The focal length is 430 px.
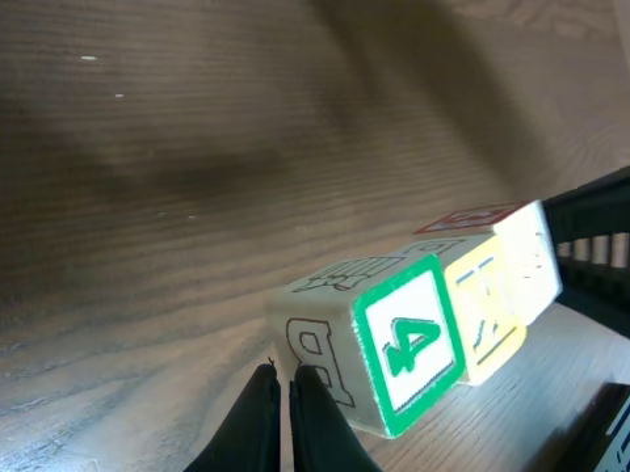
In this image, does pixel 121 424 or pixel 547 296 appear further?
pixel 121 424

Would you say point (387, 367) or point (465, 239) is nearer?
point (387, 367)

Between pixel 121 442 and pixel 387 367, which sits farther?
pixel 121 442

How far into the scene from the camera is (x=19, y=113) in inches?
5.70

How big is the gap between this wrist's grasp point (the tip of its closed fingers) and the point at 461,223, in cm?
7.3

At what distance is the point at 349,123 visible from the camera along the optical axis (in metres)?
0.260

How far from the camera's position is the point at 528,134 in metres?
0.425

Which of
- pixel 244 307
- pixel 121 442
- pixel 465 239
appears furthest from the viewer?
pixel 244 307

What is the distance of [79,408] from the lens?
0.145 meters

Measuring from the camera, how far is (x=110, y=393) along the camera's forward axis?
0.501ft

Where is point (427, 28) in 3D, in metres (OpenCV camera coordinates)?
(0.085, -0.160, 0.332)

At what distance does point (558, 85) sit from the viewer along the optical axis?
0.499 meters

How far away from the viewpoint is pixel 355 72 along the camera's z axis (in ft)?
0.882

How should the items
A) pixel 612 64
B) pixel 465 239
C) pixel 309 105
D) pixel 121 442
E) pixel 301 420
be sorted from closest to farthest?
1. pixel 301 420
2. pixel 465 239
3. pixel 121 442
4. pixel 309 105
5. pixel 612 64

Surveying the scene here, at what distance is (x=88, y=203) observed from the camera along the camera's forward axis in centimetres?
15.6

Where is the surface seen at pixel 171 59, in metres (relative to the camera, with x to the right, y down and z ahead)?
(-0.065, -0.079, 0.187)

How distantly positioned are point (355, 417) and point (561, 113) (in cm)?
51.4

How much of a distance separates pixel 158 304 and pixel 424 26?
0.945 feet

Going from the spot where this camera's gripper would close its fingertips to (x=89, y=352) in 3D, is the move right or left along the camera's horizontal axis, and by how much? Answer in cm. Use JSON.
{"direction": "left", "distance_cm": 7.5}

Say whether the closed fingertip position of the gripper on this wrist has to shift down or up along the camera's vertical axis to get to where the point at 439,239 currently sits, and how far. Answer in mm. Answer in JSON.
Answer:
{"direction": "up", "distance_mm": 33}

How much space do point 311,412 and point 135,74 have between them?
16.3 centimetres

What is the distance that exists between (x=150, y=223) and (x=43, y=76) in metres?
0.067

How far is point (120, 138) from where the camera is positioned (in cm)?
16.8

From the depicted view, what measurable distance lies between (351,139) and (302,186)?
5.2 centimetres

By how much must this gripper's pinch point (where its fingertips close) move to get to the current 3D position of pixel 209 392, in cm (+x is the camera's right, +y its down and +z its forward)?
(-3.8, 3.3, 8.4)

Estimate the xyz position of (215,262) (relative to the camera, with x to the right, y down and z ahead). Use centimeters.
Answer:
(-4.5, 1.2, 18.9)

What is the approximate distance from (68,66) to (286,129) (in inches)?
4.15
